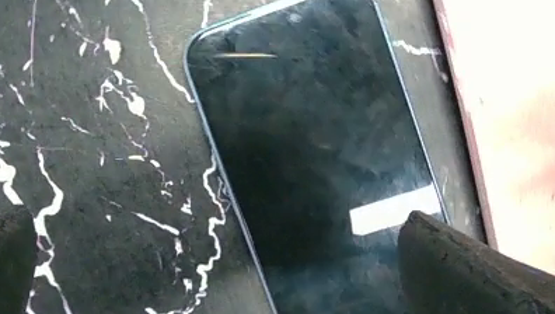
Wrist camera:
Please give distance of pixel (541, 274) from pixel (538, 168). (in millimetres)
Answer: Roughly 134 millimetres.
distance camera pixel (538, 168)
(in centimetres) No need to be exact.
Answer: Looks like 23 centimetres.
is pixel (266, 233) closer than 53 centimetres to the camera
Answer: Yes
